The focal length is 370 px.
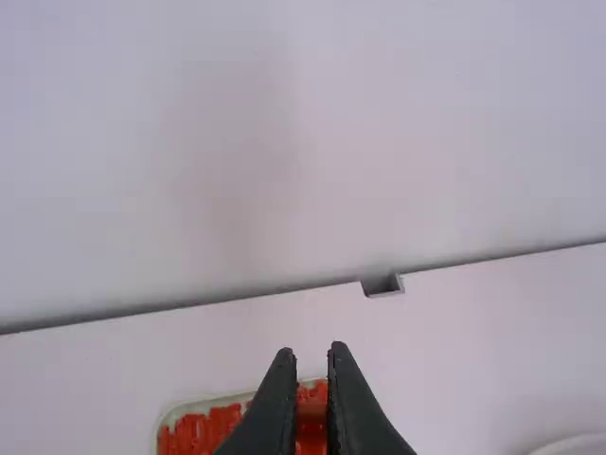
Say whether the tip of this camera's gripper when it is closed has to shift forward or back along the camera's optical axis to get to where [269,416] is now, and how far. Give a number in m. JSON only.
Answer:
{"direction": "back", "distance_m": 0.034}

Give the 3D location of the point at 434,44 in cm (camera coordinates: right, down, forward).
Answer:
(10.6, -16.1, 31.5)

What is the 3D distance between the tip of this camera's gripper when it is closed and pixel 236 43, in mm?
266

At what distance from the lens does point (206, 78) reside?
29.9cm

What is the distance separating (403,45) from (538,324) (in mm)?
475

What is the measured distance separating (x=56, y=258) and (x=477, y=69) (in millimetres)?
495

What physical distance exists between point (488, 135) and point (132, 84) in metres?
0.362

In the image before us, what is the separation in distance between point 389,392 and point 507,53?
413mm

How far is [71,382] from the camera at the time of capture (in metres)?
0.462

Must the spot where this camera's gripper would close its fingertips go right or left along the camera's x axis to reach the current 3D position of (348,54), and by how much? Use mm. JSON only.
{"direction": "right", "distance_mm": 31}

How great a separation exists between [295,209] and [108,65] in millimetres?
241

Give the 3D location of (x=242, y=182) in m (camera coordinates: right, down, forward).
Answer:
(-0.073, -0.052, 0.397)

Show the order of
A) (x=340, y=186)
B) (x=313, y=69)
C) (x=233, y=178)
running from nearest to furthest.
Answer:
1. (x=313, y=69)
2. (x=233, y=178)
3. (x=340, y=186)

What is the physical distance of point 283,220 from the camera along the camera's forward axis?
460 mm

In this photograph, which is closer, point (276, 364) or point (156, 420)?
point (276, 364)

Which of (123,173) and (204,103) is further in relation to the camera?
(123,173)

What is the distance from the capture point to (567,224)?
622 millimetres

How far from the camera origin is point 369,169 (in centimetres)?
41.8

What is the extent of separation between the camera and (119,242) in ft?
1.404

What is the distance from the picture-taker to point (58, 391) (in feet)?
1.495

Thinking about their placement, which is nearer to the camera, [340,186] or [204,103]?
[204,103]

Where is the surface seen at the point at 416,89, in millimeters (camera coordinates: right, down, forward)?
(99, -134, 349)

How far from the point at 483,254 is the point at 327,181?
37.1cm

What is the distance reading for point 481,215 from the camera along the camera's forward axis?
0.545m

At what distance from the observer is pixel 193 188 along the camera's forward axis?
38.9 centimetres

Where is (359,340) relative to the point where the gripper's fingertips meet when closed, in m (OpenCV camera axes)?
(0.068, 0.122, 0.432)

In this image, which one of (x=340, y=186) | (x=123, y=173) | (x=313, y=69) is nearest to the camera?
(x=313, y=69)
